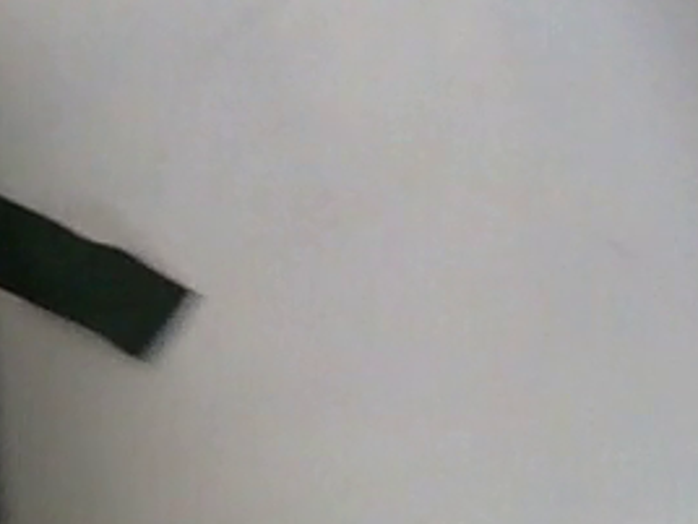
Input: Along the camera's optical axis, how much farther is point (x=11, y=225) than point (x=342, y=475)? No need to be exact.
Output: 6 cm
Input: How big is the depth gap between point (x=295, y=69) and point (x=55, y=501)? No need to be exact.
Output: 6 cm
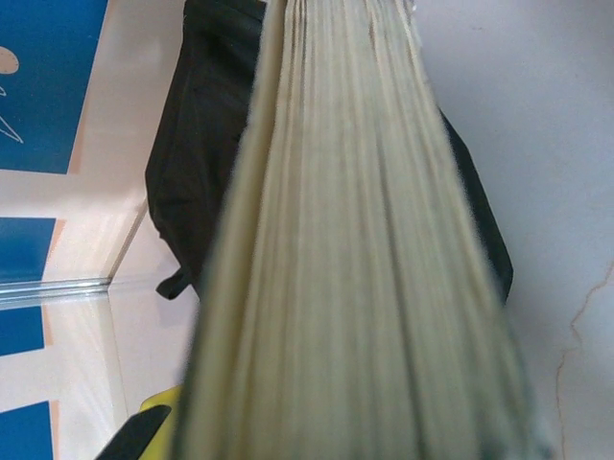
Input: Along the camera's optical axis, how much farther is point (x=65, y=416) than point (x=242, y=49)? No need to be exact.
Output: 45 cm
